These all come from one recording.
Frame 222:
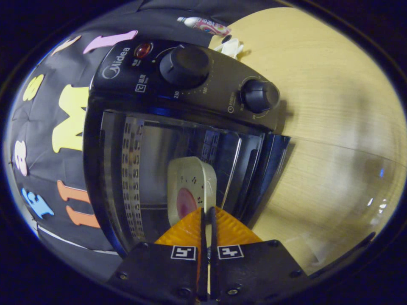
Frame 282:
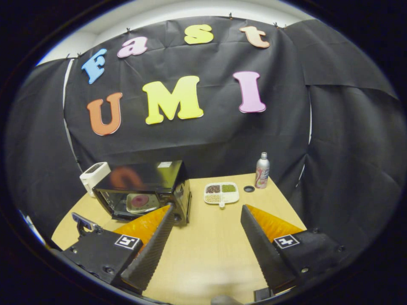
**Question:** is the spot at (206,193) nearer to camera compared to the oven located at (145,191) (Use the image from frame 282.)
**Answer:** No.

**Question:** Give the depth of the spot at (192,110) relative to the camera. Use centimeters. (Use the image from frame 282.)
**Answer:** 77.0 centimeters.

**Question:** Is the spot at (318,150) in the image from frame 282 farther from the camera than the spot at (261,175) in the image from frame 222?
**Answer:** Yes.

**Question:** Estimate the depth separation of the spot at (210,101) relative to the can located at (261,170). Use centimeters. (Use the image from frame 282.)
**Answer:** 15.8 centimeters.

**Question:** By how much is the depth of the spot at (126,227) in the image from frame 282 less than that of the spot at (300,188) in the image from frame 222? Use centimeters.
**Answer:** 3.6 centimeters.

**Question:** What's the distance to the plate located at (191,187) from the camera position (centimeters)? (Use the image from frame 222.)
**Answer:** 18.0 centimeters.

